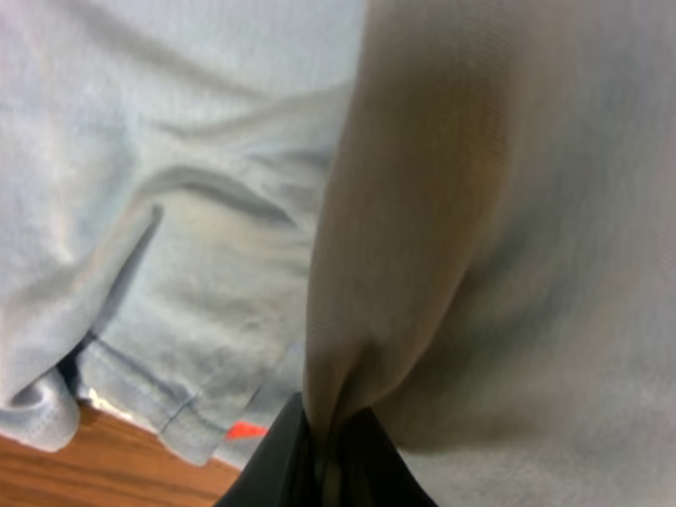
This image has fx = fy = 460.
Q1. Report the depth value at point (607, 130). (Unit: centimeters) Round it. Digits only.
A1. 13

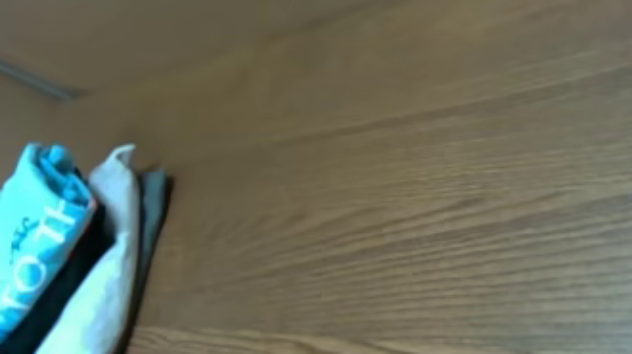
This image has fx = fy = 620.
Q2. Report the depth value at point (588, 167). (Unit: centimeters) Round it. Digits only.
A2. 44

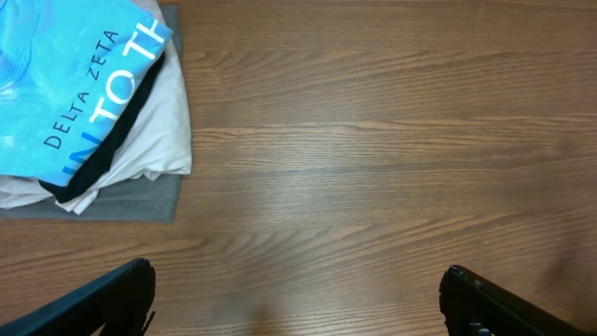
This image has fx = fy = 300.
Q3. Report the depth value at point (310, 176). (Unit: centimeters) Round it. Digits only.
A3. 47

